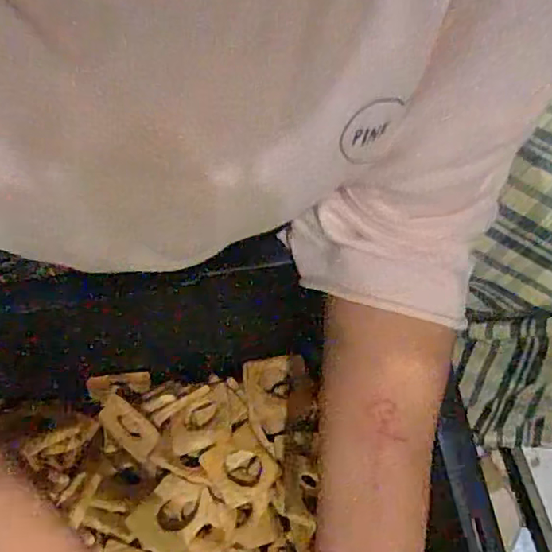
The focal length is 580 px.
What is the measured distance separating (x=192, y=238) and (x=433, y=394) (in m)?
0.158

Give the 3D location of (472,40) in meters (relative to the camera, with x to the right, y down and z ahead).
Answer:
(0.069, -0.083, 0.204)

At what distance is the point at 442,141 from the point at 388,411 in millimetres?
142

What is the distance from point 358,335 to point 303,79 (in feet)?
0.541

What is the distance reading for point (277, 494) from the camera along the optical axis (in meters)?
0.519

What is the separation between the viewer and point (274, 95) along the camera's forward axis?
8.01 inches

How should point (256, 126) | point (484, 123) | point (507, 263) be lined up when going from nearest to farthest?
point (256, 126)
point (484, 123)
point (507, 263)

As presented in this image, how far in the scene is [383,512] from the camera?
0.975 feet

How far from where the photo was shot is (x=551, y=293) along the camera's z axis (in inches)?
14.12

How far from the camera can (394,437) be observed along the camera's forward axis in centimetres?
30.5

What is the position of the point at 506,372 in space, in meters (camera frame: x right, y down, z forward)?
(0.165, 0.069, 0.421)

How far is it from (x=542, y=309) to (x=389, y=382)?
0.125 metres

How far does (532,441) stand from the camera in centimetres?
55.1

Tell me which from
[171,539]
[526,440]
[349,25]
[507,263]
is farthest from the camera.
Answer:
[526,440]

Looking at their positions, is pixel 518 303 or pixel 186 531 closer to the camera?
pixel 518 303

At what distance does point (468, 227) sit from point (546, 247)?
6.8cm

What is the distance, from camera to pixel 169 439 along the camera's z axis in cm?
51.9

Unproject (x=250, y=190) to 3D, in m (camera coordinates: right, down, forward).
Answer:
(-0.011, -0.035, 0.237)

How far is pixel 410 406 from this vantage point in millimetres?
307

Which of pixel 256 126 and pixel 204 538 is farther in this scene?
pixel 204 538

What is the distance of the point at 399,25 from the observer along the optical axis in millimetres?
192

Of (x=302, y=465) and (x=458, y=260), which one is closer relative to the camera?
(x=458, y=260)

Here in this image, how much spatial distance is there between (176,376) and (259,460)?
10.9cm
